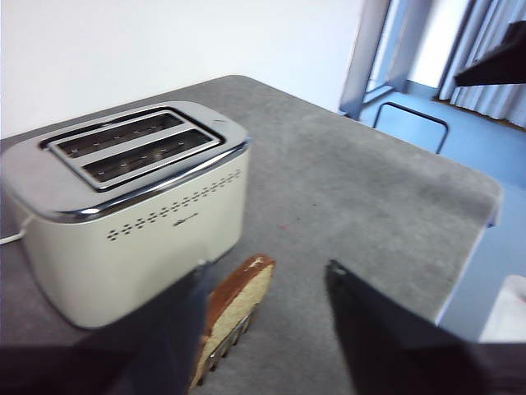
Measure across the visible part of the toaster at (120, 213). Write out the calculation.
Actual span ≈ 24.6 cm
Opposite edges: (24, 247), (247, 169)
Span in the image = √((247 - 24)² + (247 - 169)²) = 236 px
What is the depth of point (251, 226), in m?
0.587
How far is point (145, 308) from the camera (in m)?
0.096
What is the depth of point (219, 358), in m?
0.391
